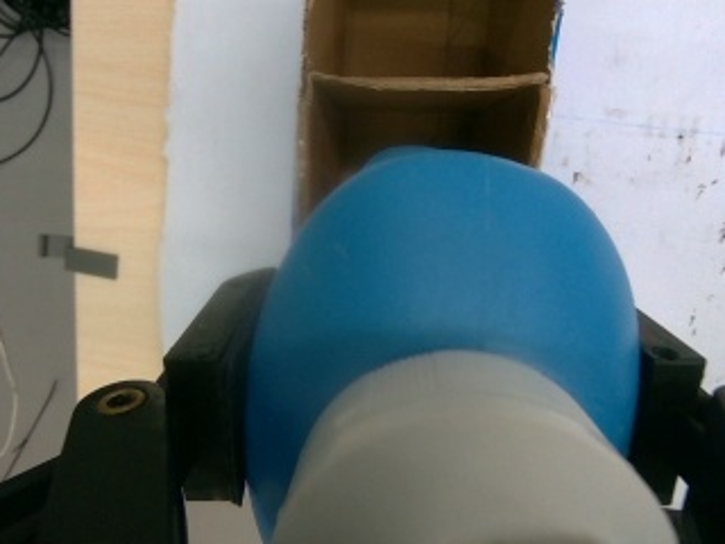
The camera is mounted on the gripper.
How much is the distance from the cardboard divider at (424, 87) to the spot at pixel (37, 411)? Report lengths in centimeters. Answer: The distance is about 134.5 cm.
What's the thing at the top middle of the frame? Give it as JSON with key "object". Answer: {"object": "open cardboard box with compartments"}
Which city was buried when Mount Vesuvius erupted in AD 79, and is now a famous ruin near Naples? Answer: That was Pompeii.
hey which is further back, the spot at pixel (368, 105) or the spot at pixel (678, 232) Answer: The more distant is the spot at pixel (678, 232).
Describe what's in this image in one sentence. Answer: A black gripper holds a rounded blue object with a whitish cap-like part over a table, with an open, divided cardboard box behind it.
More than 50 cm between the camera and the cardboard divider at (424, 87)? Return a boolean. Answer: false
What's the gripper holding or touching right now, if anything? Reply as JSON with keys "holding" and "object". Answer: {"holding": true, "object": "rounded blue object with a whitish cap-like part"}
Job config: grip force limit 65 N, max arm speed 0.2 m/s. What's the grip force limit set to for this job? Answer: The grip force limit is 65 N.
